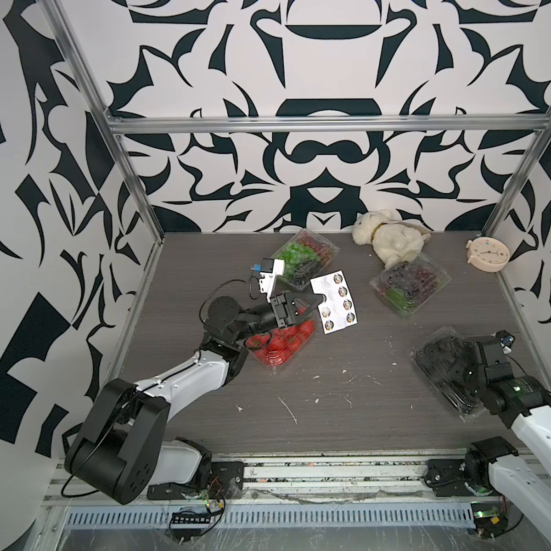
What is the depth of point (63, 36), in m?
0.770
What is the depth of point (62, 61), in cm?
80.3
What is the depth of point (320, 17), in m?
0.770
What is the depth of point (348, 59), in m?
0.832
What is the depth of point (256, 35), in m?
0.793
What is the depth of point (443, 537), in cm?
69.5
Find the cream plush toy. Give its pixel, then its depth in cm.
(395, 239), 106.3 cm
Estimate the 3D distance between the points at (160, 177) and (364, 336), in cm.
79.6
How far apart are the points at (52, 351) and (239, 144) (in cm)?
69.9
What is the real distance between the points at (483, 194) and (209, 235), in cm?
94.5
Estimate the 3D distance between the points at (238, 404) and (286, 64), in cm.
84.1
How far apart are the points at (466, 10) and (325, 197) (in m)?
0.591
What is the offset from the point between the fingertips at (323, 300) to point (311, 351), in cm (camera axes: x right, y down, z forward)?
-2.2, 16.0, 23.9
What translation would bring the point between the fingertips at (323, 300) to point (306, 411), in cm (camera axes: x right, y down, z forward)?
-3.4, 28.5, 14.3
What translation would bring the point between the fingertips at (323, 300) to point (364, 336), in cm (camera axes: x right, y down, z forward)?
12.8, 12.6, 26.7
